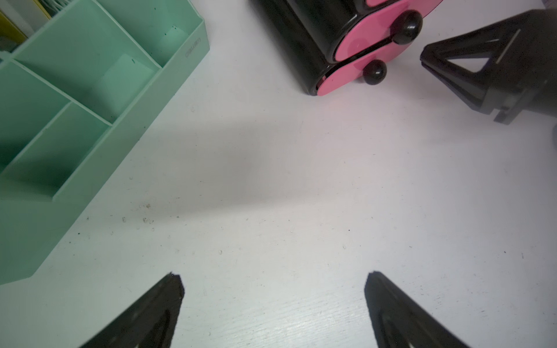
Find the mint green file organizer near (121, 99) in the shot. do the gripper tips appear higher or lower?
lower

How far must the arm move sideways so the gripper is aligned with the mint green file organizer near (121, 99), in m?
left 0.177

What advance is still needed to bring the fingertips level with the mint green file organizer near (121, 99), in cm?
17.4

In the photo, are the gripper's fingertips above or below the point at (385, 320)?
above

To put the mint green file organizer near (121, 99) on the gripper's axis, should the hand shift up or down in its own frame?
up

